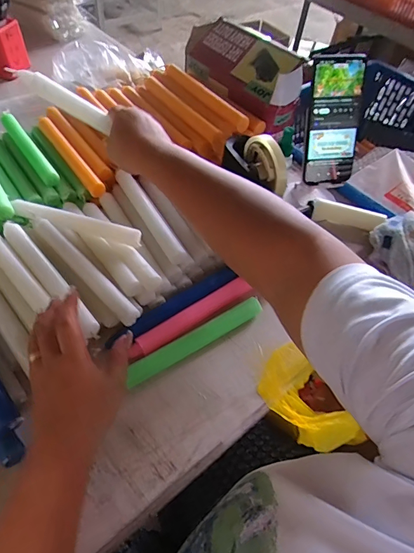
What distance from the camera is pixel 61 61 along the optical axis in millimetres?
733

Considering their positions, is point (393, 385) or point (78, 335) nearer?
point (393, 385)

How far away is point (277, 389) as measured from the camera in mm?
432

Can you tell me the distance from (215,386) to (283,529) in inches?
7.34

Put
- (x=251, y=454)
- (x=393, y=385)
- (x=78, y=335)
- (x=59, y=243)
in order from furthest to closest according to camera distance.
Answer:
(x=251, y=454) > (x=59, y=243) > (x=78, y=335) > (x=393, y=385)

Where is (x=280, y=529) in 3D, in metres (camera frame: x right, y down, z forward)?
(0.048, 0.166, 0.246)

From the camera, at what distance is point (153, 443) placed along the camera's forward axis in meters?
0.382

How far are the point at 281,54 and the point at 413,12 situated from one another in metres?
0.952

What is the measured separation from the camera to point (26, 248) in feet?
1.481

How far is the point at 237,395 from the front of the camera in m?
0.417

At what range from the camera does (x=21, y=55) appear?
2.669 ft

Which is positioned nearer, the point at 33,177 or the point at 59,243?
the point at 59,243

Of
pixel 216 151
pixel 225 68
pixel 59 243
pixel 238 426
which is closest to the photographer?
pixel 238 426

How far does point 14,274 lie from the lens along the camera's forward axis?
0.436 m

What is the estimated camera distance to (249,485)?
298 millimetres

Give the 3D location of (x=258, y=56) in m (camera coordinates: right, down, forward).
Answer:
(0.088, -0.373, 0.632)

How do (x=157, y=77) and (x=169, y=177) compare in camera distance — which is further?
(x=157, y=77)

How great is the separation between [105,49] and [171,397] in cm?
68.9

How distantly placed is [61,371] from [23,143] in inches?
16.66

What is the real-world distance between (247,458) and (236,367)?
17.0 centimetres

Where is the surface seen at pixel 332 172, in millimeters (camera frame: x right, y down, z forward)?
(184, -153, 548)

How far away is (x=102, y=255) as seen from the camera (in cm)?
47.2

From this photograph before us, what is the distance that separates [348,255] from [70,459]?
0.291 m
